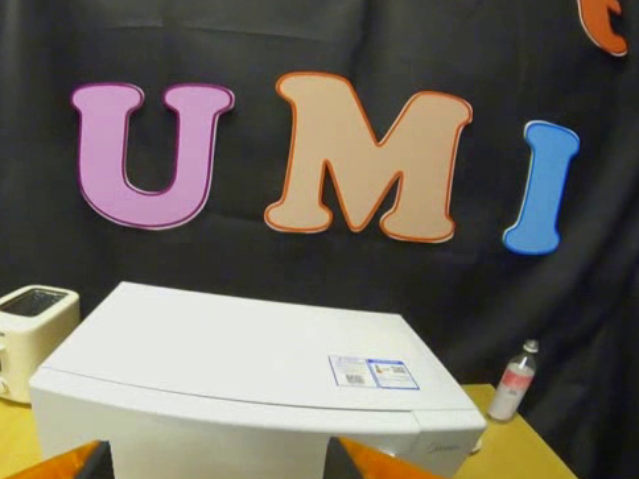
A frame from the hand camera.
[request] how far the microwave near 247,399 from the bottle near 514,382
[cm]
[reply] 53.8 cm
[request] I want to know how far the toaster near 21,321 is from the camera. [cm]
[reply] 48.7 cm
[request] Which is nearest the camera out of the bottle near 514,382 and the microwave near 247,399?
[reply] the microwave
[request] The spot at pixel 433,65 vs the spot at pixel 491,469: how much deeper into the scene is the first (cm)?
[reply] 13.0 cm
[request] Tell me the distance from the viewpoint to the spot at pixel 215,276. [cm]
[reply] 71.1 cm
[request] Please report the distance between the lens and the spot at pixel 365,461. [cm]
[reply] 12.6 cm
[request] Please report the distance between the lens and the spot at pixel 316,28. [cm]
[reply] 65.6 cm
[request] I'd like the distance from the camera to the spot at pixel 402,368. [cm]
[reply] 39.8 cm
